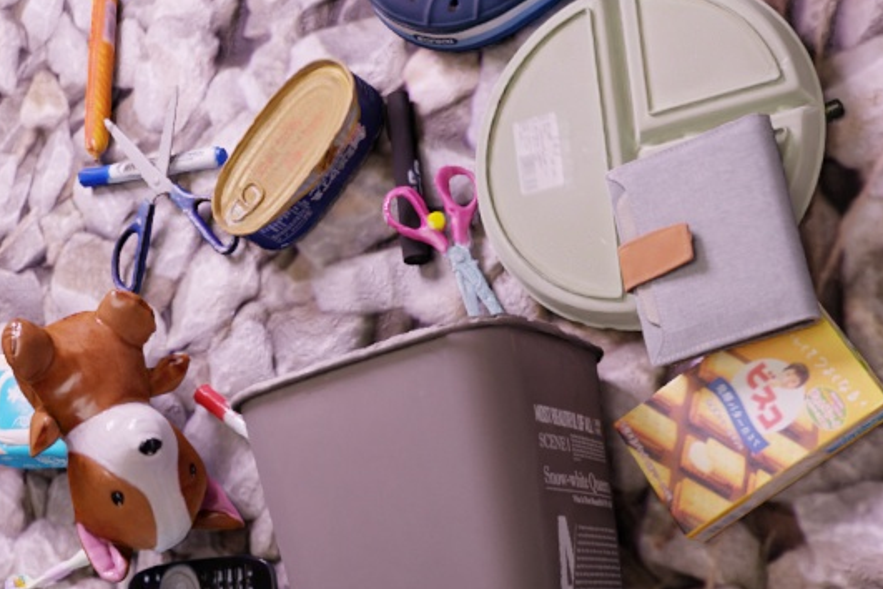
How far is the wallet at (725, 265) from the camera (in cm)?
90.2
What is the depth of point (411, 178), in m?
1.075
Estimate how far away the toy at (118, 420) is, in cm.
109.5
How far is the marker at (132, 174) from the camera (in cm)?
123.0
